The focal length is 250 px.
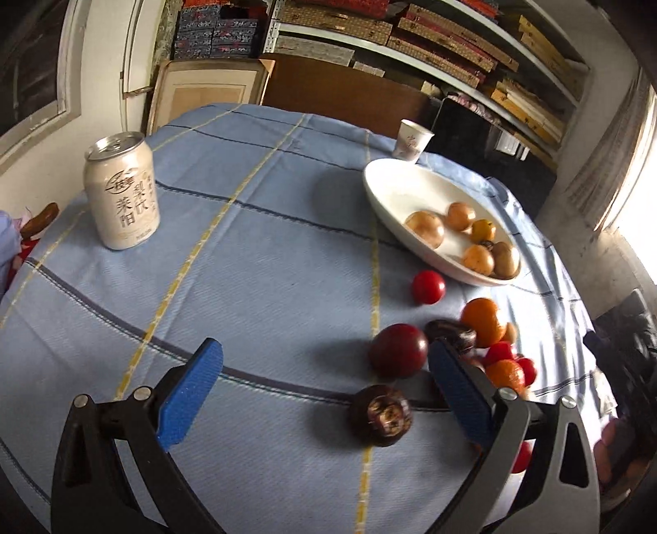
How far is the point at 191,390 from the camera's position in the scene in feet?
0.252

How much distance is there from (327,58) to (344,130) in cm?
87.0

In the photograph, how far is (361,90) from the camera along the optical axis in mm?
1026

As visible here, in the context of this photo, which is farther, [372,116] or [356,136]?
[372,116]

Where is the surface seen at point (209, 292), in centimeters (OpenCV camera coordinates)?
(-8.7, 1.6, 17.6)

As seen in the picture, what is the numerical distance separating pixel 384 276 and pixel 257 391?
15.3 centimetres

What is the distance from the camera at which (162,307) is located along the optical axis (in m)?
0.156

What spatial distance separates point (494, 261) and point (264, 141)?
38.9 centimetres

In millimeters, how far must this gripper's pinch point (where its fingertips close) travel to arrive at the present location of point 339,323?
60

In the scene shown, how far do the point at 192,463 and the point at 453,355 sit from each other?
0.481 ft

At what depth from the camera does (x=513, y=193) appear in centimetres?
119.4

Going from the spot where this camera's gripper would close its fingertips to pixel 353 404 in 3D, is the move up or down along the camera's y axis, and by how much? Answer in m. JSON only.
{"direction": "down", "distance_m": 0.046}

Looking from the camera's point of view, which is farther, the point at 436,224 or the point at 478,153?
the point at 478,153

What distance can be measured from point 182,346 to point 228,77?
1335mm

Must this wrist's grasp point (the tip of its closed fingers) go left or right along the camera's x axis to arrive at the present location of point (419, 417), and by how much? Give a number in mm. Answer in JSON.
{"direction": "right", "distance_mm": 67}

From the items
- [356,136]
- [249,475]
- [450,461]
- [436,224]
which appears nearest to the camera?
[249,475]

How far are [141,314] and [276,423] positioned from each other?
0.397 feet

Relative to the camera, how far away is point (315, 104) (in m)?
1.085

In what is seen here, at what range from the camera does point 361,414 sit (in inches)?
5.10

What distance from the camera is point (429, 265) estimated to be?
264 mm

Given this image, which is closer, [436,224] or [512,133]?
[436,224]

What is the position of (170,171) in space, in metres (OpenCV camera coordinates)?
(-0.194, -0.124, 0.256)

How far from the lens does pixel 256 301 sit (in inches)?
7.19

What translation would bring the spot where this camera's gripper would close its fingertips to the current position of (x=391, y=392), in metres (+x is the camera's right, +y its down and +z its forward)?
(0.042, 0.040, 0.009)

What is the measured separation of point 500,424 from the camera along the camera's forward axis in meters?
0.051

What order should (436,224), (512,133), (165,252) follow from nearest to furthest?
(165,252) → (436,224) → (512,133)

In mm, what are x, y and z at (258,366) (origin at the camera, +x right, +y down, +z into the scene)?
(-43, 62, 151)
